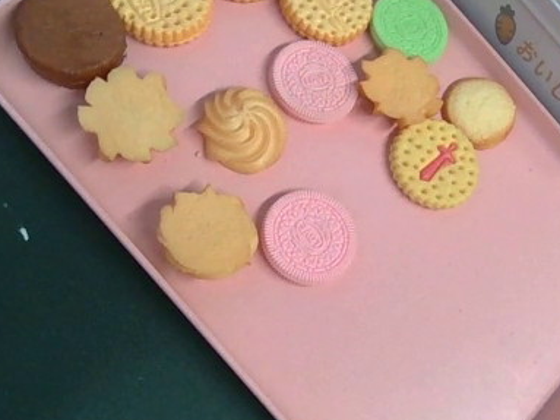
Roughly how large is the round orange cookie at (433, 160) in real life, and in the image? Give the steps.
True size ≈ 4.6 cm
Edges: (433, 120), (433, 208)
Size in pixels = 208 − 120 = 88 px
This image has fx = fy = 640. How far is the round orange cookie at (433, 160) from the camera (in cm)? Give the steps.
Depth = focal length × true size / size in pixels = 640 × 4.6 / 88 = 33.5 cm
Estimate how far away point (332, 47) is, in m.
0.320
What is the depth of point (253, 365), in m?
0.271
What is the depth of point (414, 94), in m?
0.317
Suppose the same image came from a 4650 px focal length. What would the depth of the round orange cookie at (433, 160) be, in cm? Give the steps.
Depth = focal length × true size / size in pixels = 4650 × 4.6 / 88 = 243.1 cm
